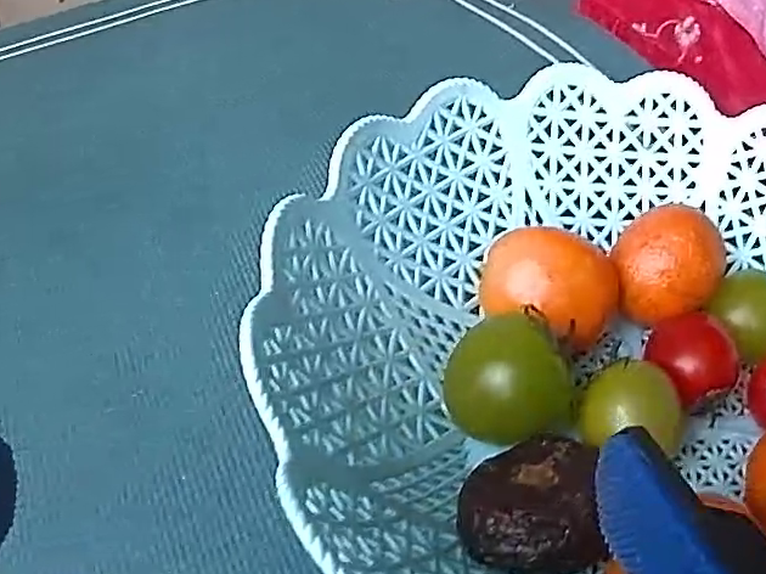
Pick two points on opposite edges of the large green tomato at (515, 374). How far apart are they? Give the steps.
True size ≈ 3.4 cm
Opposite edges: (442, 396), (570, 359)
Size in the image = √((570 − 442)² + (396 − 359)²) = 133 px
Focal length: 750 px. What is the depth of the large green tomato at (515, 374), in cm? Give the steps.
Depth = focal length × true size / size in the image = 750 × 3.4 / 133 = 19.2 cm
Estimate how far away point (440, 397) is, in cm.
20.3
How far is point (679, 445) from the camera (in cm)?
17.4
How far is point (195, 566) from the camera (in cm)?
18.2
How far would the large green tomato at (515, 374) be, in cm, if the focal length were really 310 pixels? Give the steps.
Depth = focal length × true size / size in the image = 310 × 3.4 / 133 = 7.9 cm
